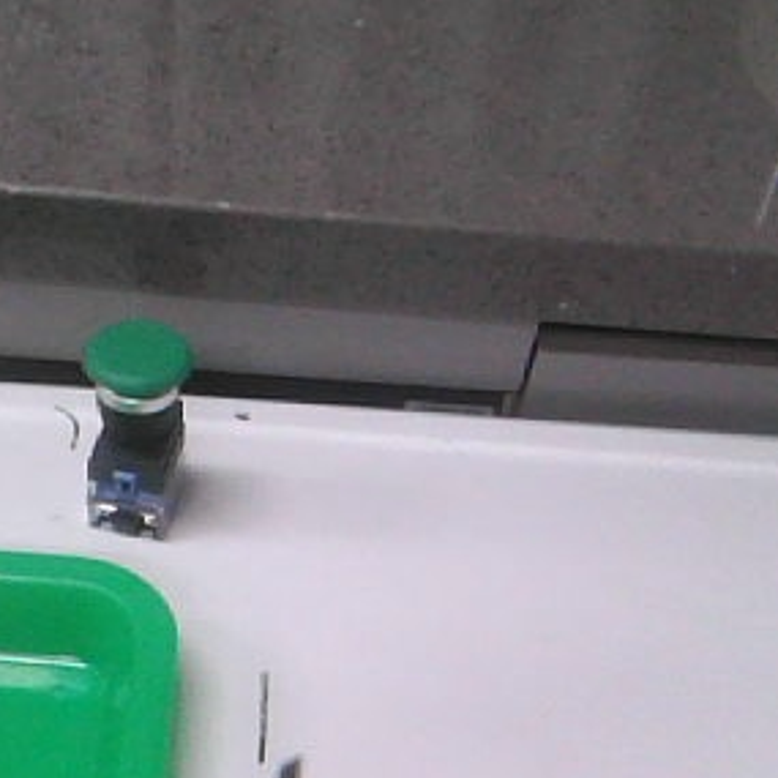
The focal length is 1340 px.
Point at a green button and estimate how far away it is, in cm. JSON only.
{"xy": [137, 356], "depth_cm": 46.3}
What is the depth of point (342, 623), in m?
0.48
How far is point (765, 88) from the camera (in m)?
0.60
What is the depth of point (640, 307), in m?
0.52
